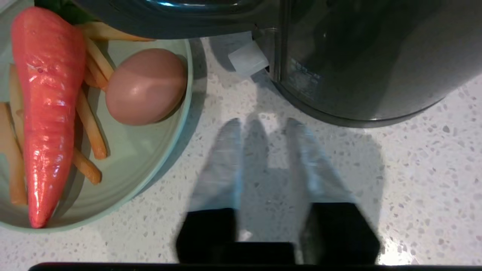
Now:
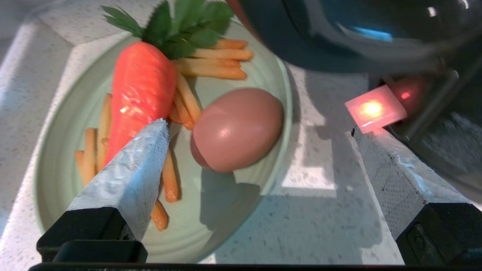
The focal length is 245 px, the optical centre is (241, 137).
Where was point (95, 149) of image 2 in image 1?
[12, 122]
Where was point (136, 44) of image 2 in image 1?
[30, 9]
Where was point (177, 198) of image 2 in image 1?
[106, 154]
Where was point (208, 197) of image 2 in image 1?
[135, 150]
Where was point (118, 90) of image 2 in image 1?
[21, 60]
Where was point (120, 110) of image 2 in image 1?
[29, 80]
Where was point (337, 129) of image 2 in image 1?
[237, 78]
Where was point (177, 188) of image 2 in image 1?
[104, 146]
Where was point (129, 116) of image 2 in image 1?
[40, 84]
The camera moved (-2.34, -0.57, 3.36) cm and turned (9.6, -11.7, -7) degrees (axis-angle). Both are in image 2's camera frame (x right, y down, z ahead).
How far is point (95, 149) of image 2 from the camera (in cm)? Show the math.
Same point in image 1: (12, 122)
Lens distortion: small
Without the rotation = (12, 122) rotated by (-9.6, 11.7, 7) degrees = (93, 141)
Shift in y = 141 − 149 = -8 px, too small to triangulate
Depth by eye ≈ 21.1 cm
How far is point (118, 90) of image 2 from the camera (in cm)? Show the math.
Same point in image 1: (21, 60)
Lens distortion: small
Without the rotation = (21, 60) rotated by (-9.6, 11.7, 7) degrees = (111, 92)
Shift in x = 111 − 118 = -7 px, too small to triangulate
Depth by eye ≈ 16.6 cm
